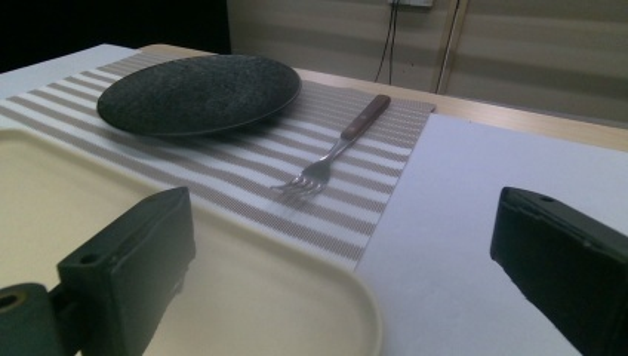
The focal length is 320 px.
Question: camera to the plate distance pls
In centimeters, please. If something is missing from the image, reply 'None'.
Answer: 36.7

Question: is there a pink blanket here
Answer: No

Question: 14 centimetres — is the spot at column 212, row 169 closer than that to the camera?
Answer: No

